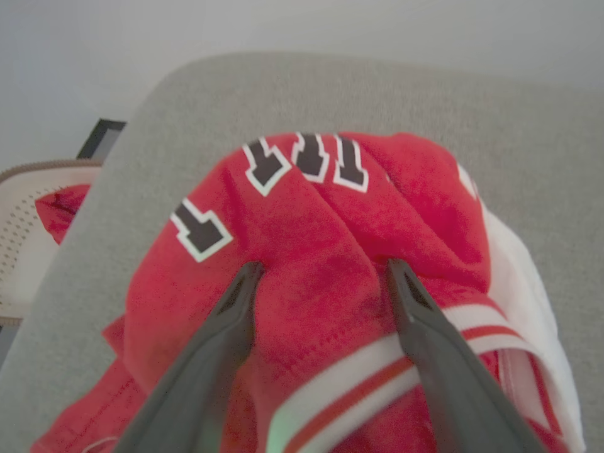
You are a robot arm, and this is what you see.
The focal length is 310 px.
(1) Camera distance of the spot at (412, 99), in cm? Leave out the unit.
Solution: 21.3
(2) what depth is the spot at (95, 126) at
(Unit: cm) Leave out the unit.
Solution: 75.0
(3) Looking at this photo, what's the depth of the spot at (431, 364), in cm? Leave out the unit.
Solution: 6.8
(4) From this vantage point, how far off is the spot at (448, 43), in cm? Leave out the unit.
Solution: 37.0
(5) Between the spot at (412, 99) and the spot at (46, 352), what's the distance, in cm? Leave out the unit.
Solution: 26.8
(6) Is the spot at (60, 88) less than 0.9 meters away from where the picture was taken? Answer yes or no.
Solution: yes
